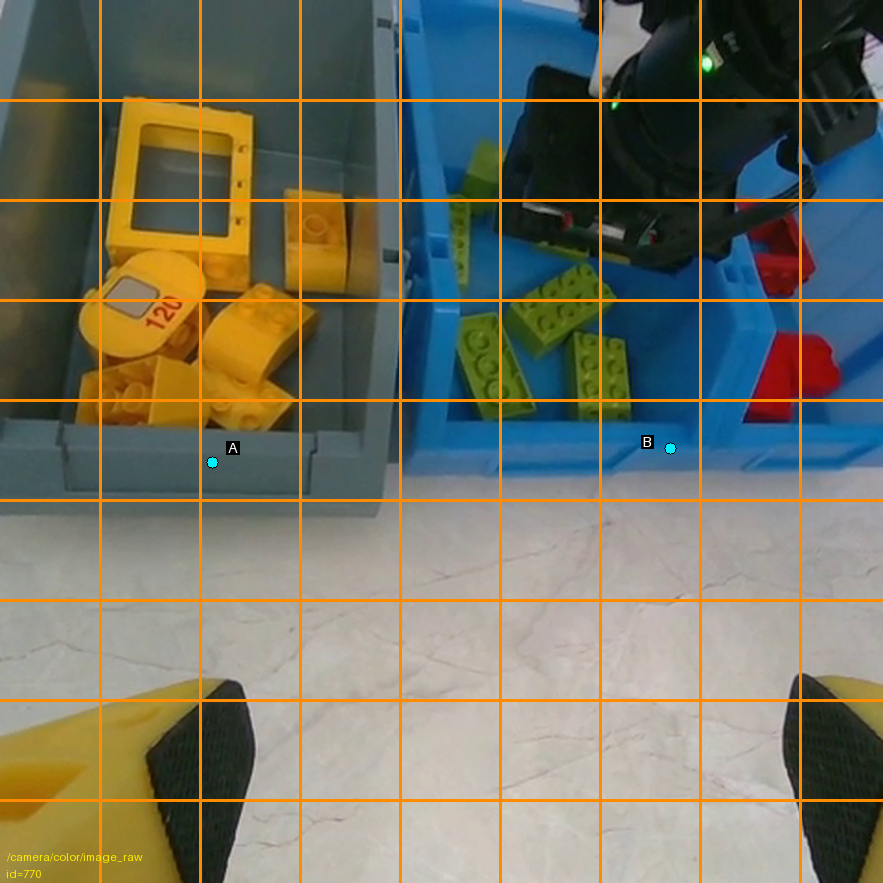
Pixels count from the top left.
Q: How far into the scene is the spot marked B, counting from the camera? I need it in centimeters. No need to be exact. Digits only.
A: 36
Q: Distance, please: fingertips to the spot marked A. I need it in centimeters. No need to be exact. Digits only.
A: 23
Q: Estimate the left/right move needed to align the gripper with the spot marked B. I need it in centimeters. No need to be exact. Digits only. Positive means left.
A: -8
